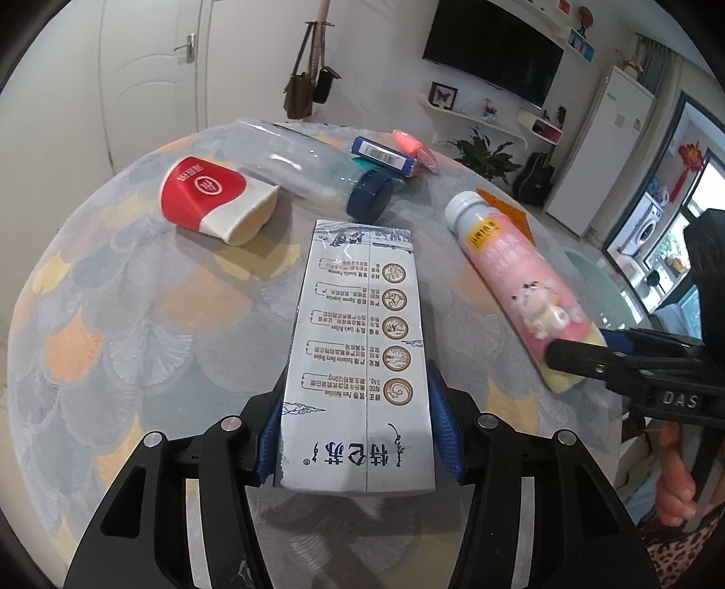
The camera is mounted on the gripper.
[request] Estimate the distance that separates the spot at pixel (224, 405) and the spot at pixel (211, 430). (Unit: millimeters) Roughly is fine.
[reply] 53 millimetres
[request] Determine whether the spot at pixel (399, 112) or the spot at pixel (211, 430) is closer to the camera.
[reply] The spot at pixel (211, 430)
[request] So which is further, the spot at pixel (357, 282) or the spot at pixel (480, 290)?
[reply] The spot at pixel (480, 290)
[request] Measured from the camera, is the spot at pixel (224, 405) farther than the spot at pixel (546, 199)?
[reply] No
